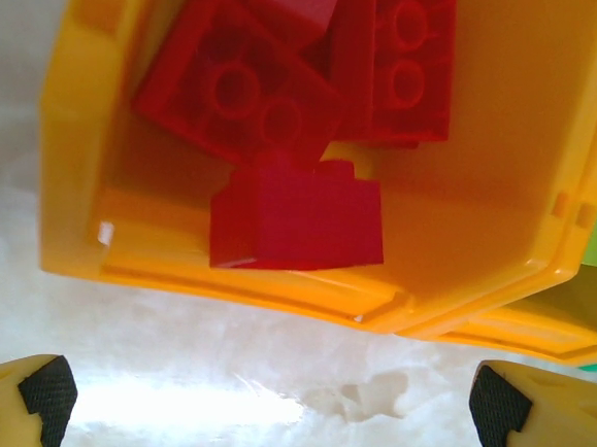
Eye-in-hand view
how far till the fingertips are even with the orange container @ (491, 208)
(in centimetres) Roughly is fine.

4 centimetres

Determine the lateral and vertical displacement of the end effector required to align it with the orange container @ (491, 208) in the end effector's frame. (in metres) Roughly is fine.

right: 0.06 metres, up: 0.03 metres

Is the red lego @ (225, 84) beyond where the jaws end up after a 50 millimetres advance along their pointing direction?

no

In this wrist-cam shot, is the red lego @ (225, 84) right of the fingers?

no

